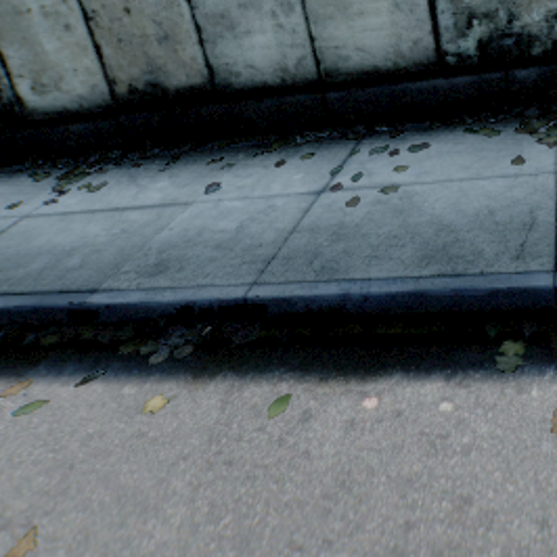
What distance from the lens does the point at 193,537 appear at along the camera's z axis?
122 inches

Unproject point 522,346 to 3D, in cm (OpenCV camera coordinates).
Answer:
(128, 35, 343)

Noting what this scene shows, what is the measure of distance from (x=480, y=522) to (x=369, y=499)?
1.57ft

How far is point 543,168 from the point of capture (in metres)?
4.69

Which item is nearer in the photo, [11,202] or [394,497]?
[394,497]

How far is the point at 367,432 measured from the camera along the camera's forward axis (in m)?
3.28

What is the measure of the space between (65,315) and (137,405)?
1221mm

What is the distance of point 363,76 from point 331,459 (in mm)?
4176

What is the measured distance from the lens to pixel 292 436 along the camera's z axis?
3422mm

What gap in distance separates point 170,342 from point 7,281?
5.56ft

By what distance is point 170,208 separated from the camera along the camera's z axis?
596 centimetres

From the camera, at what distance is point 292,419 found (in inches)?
139

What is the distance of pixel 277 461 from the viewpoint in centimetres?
331

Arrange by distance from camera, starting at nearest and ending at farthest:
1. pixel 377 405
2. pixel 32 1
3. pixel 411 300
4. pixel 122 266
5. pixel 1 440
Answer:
pixel 377 405 < pixel 411 300 < pixel 1 440 < pixel 122 266 < pixel 32 1

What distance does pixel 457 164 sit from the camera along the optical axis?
17.0ft

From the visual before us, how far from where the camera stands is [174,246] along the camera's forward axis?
524 cm

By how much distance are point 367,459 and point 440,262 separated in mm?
1336

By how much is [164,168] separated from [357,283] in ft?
11.3

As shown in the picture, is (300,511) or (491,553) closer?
(491,553)

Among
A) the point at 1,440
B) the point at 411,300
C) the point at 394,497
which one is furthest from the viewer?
the point at 1,440

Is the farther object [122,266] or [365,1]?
[365,1]

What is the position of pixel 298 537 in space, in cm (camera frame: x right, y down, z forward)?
(11, 100, 292)

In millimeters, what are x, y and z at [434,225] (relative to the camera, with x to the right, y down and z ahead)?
(1054, -363, 4400)
